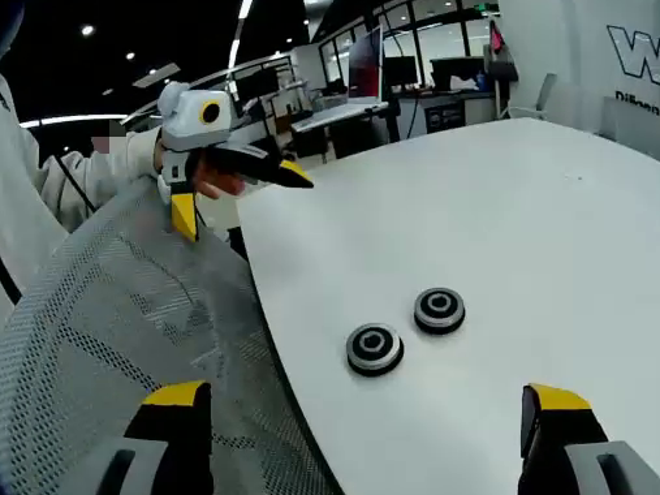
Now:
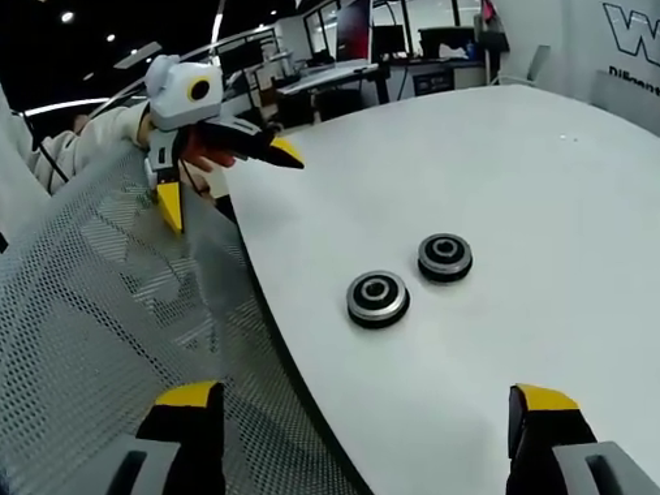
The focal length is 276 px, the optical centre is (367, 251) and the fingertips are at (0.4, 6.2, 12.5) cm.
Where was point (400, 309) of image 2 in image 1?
[395, 359]
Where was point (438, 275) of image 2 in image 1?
[432, 328]
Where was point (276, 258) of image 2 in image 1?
[286, 300]
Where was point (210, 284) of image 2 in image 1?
[220, 313]
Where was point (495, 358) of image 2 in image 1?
[489, 397]
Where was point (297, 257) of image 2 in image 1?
[303, 300]
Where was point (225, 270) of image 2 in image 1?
[235, 302]
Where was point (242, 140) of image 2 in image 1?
[252, 163]
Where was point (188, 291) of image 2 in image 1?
[198, 317]
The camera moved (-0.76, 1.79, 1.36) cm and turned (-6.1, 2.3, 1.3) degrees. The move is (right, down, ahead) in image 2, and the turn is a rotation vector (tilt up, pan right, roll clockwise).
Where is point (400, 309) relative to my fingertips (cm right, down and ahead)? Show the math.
Match in image 1: (395, 359)
Lens distortion: too large to triangulate
Estimated depth ≈ 18.6 cm
Right of the camera = (x − centre x) × depth / focal length = (400 − 367) × 18.6 / 276 = 2.2 cm
Down from the camera = (y − centre y) × depth / focal length = (309 − 251) × 18.6 / 276 = 3.9 cm
From the fingertips = (right, down, depth) − fingertips = (2.2, 3.9, 18.6) − (0.4, 6.2, 12.5) = (1.8, -2.3, 6.1) cm
Between the fingers? no
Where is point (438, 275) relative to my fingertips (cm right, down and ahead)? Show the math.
Match in image 1: (432, 328)
Lens distortion: too large to triangulate
Estimated depth ≈ 20.2 cm
Right of the camera = (x − centre x) × depth / focal length = (438 − 367) × 20.2 / 276 = 5.2 cm
Down from the camera = (y − centre y) × depth / focal length = (275 − 251) × 20.2 / 276 = 1.8 cm
From the fingertips = (right, down, depth) − fingertips = (5.2, 1.8, 20.2) − (0.4, 6.2, 12.5) = (4.8, -4.4, 7.7) cm
Between the fingers? no
